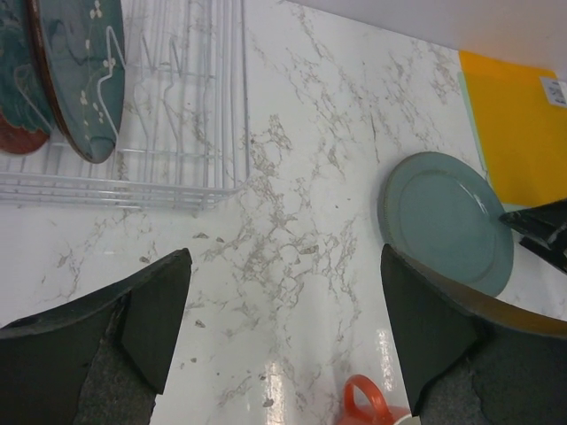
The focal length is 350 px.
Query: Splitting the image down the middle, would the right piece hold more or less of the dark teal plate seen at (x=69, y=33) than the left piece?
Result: less
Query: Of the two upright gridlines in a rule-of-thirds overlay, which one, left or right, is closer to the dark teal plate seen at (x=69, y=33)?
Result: left
